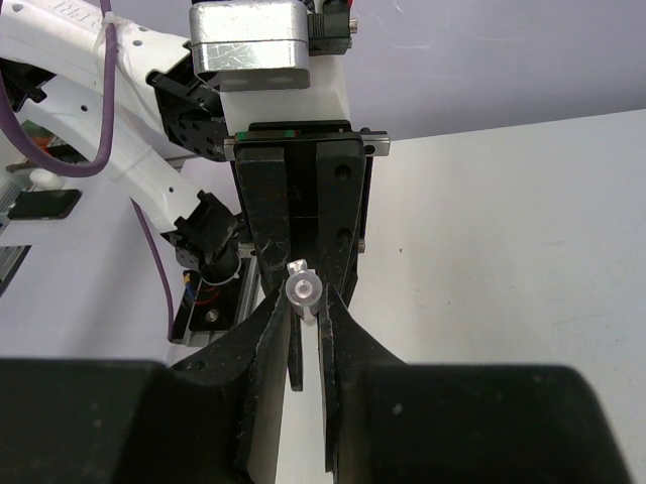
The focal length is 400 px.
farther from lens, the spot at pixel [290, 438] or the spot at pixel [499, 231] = spot at pixel [499, 231]
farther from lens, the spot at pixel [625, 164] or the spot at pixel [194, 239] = spot at pixel [625, 164]
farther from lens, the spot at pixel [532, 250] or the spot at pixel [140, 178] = spot at pixel [532, 250]
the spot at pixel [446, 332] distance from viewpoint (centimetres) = 48.2
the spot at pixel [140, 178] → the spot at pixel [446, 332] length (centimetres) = 40.4
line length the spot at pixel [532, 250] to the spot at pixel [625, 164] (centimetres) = 21.5
